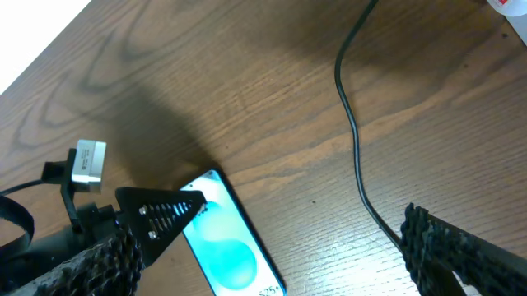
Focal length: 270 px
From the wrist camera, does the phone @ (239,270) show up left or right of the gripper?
Left
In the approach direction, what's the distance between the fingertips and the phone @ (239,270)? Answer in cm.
13.7 centimetres
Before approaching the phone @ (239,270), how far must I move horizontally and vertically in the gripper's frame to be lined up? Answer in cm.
2.5 centimetres to the left and 17.2 centimetres down
